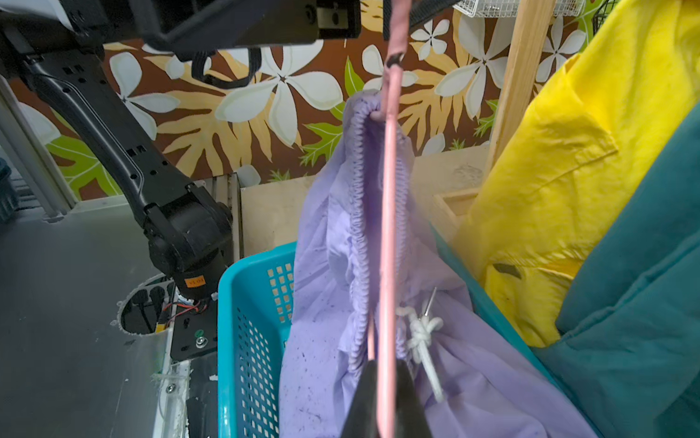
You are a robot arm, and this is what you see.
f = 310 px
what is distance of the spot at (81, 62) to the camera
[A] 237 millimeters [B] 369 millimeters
[B] 369 millimeters
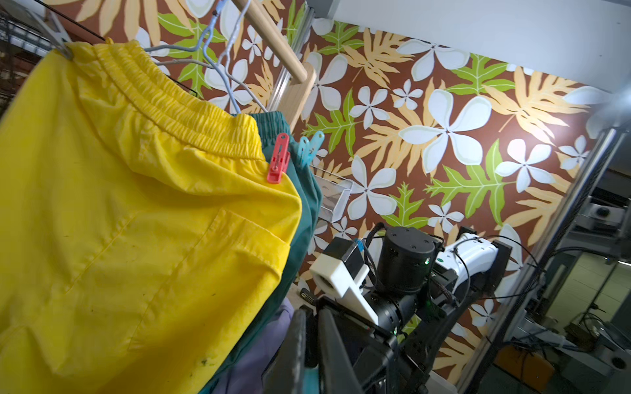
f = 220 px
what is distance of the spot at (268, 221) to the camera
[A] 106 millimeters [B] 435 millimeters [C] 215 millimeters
[C] 215 millimeters
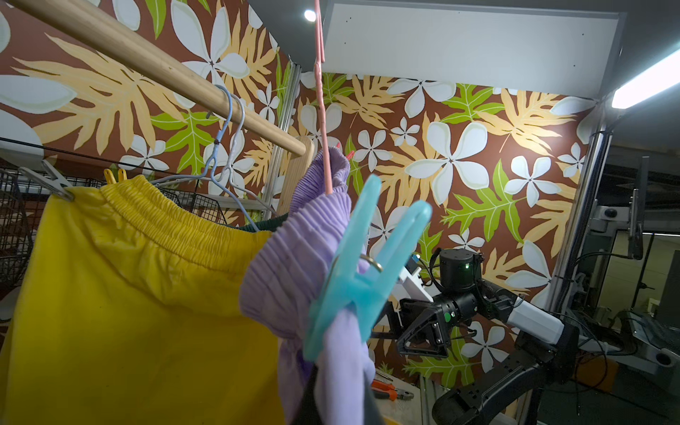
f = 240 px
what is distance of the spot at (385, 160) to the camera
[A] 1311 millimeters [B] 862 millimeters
[B] 862 millimeters
